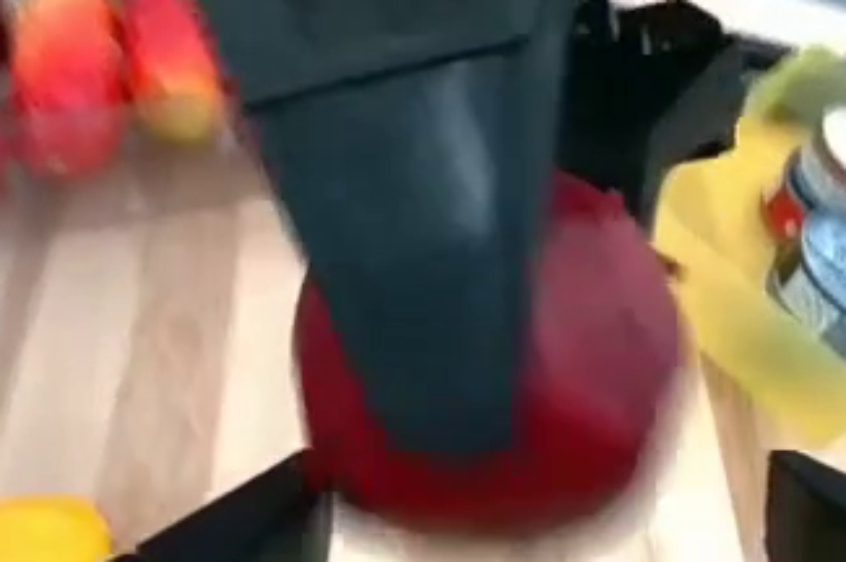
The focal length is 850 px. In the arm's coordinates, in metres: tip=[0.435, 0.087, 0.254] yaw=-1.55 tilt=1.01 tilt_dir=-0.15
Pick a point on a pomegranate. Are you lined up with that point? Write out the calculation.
Pomegranate: pixel (605, 362)
Spot straight below the gripper: (552, 483)
Error right in the image ≈ -0.004 m
Error up in the image ≈ 0.000 m
Image right, in the arm's axes = (cos(yaw), sin(yaw)) = (cos(-1.55), sin(-1.55)) = (0.021, -1.000)
Image up, in the arm's axes = (-sin(yaw), cos(yaw)) = (1.000, 0.021)
Move = error right * image right + error up * image up = -0.004 * (0.021, -1.000) + 0.000 * (1.000, 0.021) = (0.000, 0.004) m
Goal = tip + move = (0.435, 0.087) + (0.000, 0.004) = (0.435, 0.091) m
Length of the move = sqrt(0.000^2 + 0.004^2) = 0.004 m
Lined up (within 0.02 m)? 0.004 < 0.02, so yes
